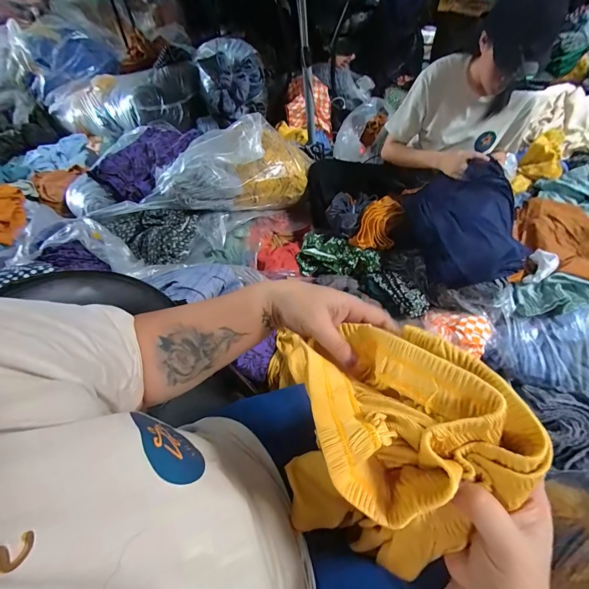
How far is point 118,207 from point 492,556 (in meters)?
1.307

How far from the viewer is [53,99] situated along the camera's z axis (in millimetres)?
2067

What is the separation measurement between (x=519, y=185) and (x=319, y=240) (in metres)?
0.941

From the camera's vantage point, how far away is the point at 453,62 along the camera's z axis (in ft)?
3.209

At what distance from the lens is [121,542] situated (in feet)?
0.549

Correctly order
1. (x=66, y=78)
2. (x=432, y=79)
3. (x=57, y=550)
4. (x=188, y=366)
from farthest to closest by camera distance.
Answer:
(x=66, y=78)
(x=432, y=79)
(x=188, y=366)
(x=57, y=550)

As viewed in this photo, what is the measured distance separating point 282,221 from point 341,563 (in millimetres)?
1145

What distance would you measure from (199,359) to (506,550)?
28.4 cm

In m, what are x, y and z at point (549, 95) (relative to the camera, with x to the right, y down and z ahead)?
(1.201, -0.938, 1.456)

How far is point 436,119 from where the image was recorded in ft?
3.474

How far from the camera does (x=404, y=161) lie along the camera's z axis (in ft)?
3.691

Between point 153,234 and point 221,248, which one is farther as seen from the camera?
point 221,248

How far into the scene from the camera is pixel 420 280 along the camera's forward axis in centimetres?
105.9

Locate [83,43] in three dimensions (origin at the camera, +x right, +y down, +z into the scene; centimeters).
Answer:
(-139.6, -166.1, 204.5)

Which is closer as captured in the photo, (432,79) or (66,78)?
(432,79)

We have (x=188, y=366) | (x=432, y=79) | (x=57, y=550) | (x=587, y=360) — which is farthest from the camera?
(x=432, y=79)

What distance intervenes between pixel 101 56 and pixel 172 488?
107.62 inches

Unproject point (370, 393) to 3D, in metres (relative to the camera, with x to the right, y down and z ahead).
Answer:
(0.065, 0.084, 0.263)

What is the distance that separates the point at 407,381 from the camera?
252 mm

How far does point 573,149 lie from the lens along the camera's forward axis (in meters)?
1.476

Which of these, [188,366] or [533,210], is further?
[533,210]

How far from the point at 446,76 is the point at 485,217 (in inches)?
19.62

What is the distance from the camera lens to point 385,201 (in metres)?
1.138
